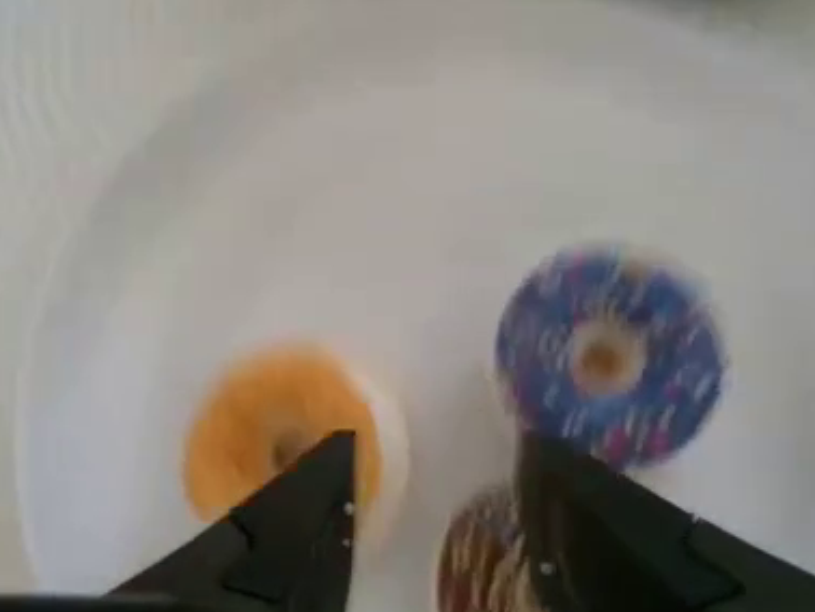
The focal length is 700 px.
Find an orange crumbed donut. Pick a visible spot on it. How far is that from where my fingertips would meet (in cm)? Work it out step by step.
Where the fingertips would meet: pixel (437, 472), depth ≈ 11.0 cm
Orange crumbed donut: pixel (283, 399), depth ≈ 13.8 cm
Ahead = object depth - fingertip depth = 13.8 - 11.0 = 2.8 cm
Right of the fingertips ≈ -2.8 cm
Down from the fingertips ≈ -0.9 cm
Distance = √(ahead² + right² + down²) = √(2.8² + (-2.8)² + (-0.9)²) = 4.1 cm
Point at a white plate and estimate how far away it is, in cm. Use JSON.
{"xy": [484, 126], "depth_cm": 16.7}
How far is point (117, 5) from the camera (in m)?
0.186
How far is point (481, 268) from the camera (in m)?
0.163
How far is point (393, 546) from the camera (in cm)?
14.9
